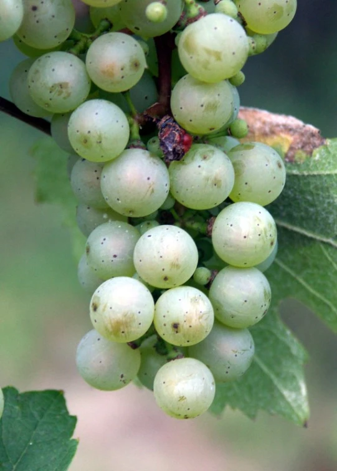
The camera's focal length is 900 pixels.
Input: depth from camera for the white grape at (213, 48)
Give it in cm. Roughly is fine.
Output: Around 17 centimeters.
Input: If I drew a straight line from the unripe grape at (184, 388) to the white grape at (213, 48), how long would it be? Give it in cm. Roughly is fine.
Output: Around 7 centimeters.
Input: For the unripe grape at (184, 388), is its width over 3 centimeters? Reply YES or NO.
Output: NO.
